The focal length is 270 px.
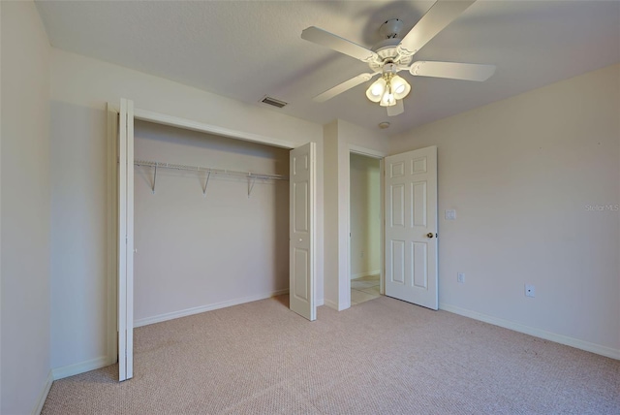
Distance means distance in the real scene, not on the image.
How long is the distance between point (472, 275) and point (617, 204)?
1385mm

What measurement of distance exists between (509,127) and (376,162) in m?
2.58

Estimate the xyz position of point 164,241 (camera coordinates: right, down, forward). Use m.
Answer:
(-1.64, 0.39, 3.01)

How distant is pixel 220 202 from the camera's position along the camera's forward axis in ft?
11.1

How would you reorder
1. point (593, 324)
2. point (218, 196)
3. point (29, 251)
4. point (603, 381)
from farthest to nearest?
1. point (218, 196)
2. point (593, 324)
3. point (603, 381)
4. point (29, 251)

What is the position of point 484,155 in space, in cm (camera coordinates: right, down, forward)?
(198, -59, 303)

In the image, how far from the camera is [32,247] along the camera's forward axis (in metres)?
1.57

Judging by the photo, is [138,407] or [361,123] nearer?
[138,407]

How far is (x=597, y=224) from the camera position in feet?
7.59

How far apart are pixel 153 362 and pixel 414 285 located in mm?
3004

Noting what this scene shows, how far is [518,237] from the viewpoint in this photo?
2.76 metres

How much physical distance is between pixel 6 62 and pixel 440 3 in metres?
2.00

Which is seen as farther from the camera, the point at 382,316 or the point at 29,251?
the point at 382,316

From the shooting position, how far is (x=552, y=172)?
255 cm

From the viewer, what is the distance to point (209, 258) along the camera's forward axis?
10.8ft

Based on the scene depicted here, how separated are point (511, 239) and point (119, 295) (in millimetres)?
3583

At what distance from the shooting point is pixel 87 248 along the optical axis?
6.78 feet

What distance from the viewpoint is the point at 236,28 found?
180 centimetres

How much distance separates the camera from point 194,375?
1966mm

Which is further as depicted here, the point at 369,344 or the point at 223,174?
the point at 223,174

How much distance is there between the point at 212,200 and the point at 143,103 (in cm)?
130

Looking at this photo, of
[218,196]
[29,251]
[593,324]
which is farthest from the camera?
[218,196]

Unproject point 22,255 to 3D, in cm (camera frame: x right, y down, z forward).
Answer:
(-153, 26, 143)
